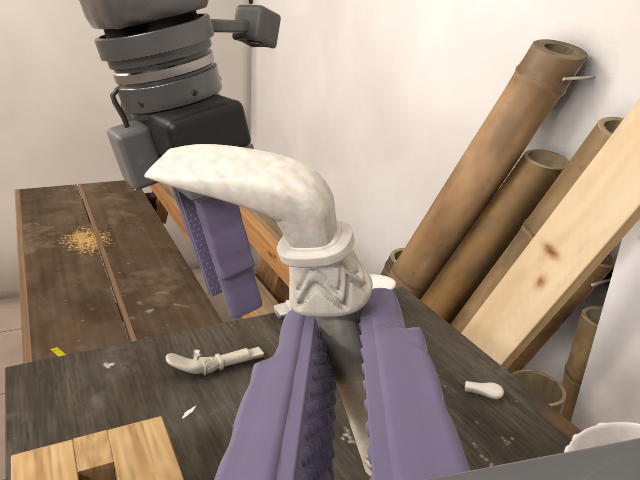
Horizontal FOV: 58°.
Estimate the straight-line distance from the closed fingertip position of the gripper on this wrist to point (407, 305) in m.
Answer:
0.40

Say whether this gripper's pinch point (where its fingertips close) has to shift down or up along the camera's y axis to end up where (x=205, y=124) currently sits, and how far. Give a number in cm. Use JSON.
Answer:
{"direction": "up", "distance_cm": 9.5}

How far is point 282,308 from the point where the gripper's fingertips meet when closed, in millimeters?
364

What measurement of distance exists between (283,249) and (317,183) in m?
0.02

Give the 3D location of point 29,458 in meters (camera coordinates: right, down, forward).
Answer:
(-0.155, 0.116, 0.304)

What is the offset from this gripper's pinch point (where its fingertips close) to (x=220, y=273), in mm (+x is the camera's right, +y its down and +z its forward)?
(-77, -6, 207)

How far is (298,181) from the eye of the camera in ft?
0.45

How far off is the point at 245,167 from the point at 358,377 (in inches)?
2.92

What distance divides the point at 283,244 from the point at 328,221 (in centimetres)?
1.7

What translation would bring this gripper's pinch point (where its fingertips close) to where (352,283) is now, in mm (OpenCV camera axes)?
(0, -18, -31)

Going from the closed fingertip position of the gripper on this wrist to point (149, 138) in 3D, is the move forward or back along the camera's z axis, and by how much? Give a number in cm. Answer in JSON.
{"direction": "forward", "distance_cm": 16.6}

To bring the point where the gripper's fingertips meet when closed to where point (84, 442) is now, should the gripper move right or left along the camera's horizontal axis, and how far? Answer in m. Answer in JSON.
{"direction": "left", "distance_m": 0.139}

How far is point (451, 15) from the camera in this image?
3.305 feet

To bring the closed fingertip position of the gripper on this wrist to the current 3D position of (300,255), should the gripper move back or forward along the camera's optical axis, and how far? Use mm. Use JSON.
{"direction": "back", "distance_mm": 36}

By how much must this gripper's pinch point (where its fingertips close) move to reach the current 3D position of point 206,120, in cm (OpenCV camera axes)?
(-7.3, -9.7, 14.0)

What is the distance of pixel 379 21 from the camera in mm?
1207

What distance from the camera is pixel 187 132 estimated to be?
0.32 metres

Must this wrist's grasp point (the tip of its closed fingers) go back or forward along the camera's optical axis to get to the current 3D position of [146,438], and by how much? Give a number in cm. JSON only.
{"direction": "forward", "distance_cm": 13.9}

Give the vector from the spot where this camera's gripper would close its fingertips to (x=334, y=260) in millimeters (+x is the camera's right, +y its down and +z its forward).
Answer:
(-5, -24, -38)

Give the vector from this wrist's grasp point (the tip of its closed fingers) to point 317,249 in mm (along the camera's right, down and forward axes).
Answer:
(-9, -27, -37)
